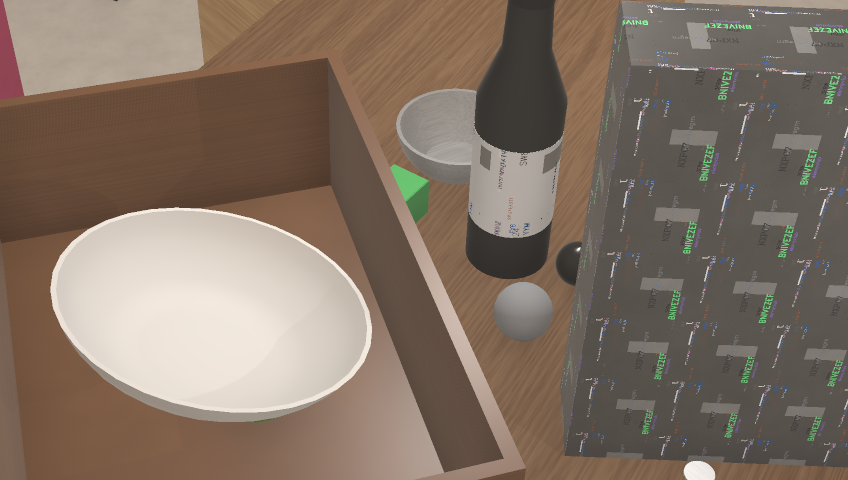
[request] How far does the camera sit from the bowl at (210, 314)? Measure in centimeters. Format: JSON
[reply] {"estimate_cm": 78.0}
[request] What depth would a depth sensor at the camera report for the ball at (523, 311)? Measure in centimeters. Format: JSON
[reply] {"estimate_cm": 84.7}
[request] Distance of the spot at (364, 353) from camera < 120 centimetres? Format: JSON
[reply] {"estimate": true}
[request] What's the range from the camera to the spot at (536, 330)? Measure in centimeters. Format: JSON
[reply] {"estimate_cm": 85.3}
[request] Given 30 centimetres, is the spot at (403, 243) nearer the camera than that? Format: JSON
[reply] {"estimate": false}
[request] Would the spot at (95, 16) be farther from the viewpoint than the spot at (736, 331)? Format: JSON
[reply] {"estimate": true}
[request] Tell me the distance from the camera to the spot at (568, 150). Measure in centimeters. Format: JSON
[reply] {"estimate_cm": 102.8}
